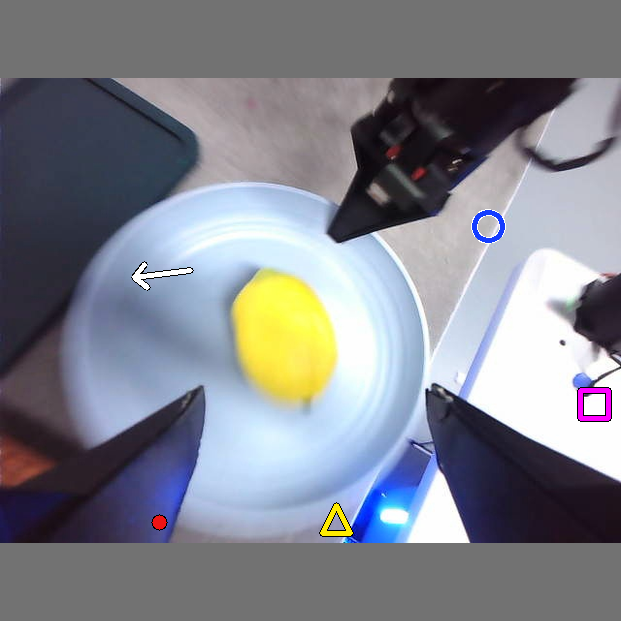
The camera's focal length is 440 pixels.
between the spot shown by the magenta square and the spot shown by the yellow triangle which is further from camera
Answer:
spot shown by the magenta square
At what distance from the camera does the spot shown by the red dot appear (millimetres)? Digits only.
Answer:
69
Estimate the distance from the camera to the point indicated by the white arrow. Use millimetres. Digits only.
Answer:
290
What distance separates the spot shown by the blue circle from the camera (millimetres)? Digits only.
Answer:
404
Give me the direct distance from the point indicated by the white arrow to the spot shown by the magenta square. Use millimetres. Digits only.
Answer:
364
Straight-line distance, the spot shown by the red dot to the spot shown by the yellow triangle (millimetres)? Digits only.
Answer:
243
